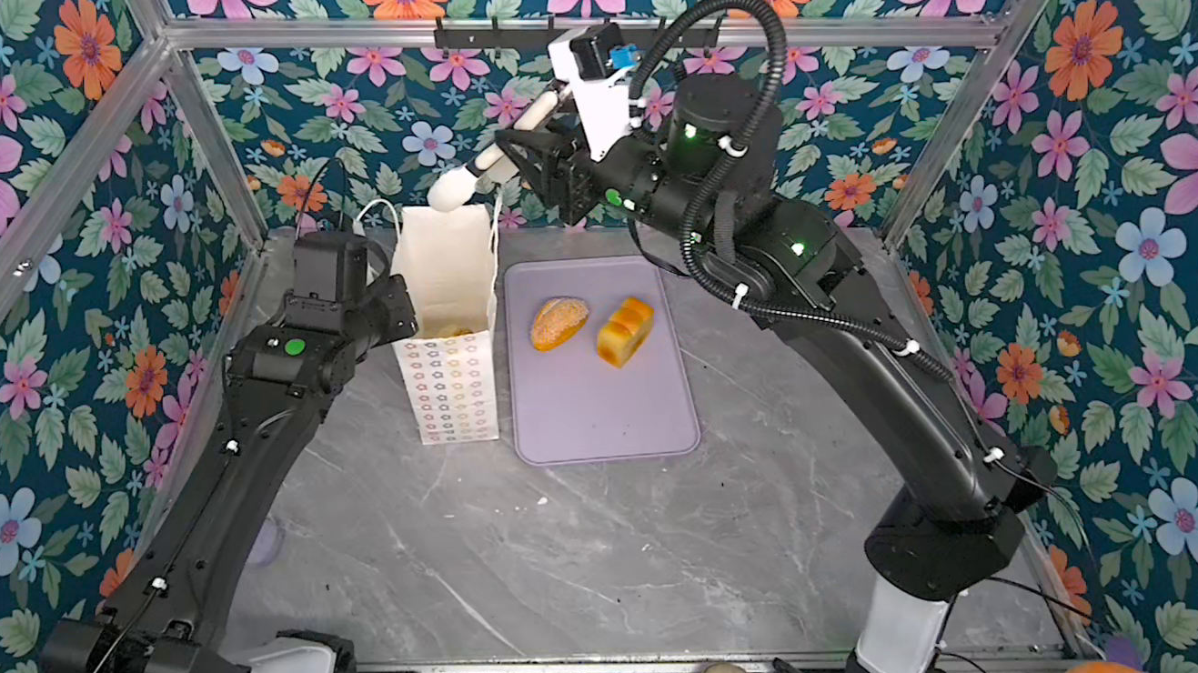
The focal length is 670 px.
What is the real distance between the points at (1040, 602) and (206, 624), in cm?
95.4
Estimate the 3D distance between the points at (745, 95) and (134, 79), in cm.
81.4
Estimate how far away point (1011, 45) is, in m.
0.949
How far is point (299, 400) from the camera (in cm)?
51.3
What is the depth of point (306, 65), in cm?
100.7
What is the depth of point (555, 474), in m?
0.943
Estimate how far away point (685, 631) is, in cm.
81.6
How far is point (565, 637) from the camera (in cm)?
81.1
